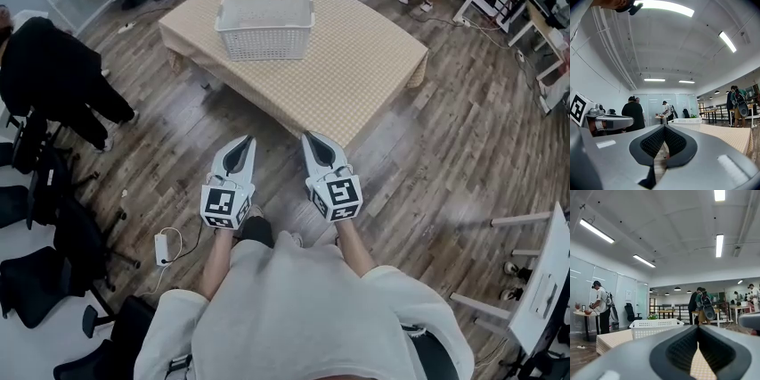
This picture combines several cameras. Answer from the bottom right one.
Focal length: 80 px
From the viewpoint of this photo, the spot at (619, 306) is 3601 mm away.
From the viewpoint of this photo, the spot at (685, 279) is 4202 mm away.
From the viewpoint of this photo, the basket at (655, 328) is 474 mm away.
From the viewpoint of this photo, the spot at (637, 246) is 3705 mm away.
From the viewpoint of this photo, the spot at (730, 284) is 3927 mm away.
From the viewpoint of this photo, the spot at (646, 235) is 3133 mm away.
